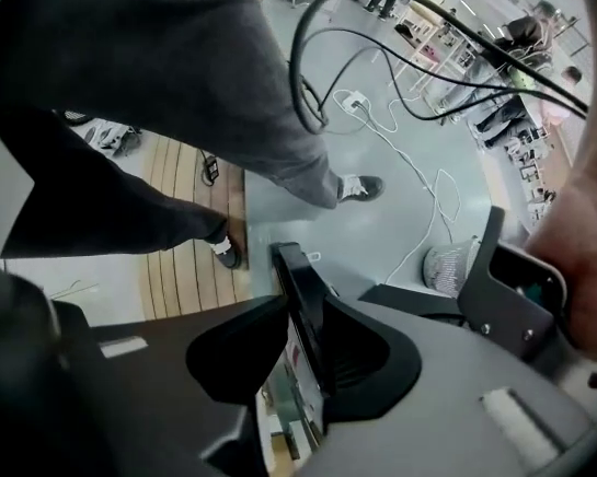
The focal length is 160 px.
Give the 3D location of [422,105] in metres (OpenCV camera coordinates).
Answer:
(1.106, -1.161, 0.960)

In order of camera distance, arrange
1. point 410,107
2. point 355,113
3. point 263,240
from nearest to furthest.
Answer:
1. point 263,240
2. point 355,113
3. point 410,107

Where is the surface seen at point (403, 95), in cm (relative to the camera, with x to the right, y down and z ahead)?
(87.6, -117.2, 91.7)

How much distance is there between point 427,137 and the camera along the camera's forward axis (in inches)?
36.66

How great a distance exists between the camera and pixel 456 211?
37.14 inches

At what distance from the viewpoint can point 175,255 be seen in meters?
0.711

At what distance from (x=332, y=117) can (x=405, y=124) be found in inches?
24.42

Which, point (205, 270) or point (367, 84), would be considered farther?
point (367, 84)

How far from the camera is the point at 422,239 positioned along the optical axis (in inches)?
33.86

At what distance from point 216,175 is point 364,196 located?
73.6 centimetres

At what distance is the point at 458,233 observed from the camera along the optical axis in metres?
0.935

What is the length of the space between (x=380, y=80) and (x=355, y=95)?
1.551 feet

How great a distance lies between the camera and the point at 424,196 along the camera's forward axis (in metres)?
0.880

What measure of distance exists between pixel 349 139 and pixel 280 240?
0.656m

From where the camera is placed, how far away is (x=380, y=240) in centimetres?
79.3

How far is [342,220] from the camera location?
2.444ft

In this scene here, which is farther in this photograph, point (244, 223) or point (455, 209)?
point (455, 209)

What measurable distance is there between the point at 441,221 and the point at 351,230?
75.0cm

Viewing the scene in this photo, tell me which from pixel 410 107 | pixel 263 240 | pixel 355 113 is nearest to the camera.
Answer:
pixel 263 240

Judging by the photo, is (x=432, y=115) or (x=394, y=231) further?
(x=432, y=115)

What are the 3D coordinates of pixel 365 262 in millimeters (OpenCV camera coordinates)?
(323, 119, 770)

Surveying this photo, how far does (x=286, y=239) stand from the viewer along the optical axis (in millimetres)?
689

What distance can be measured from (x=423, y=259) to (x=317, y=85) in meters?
1.239
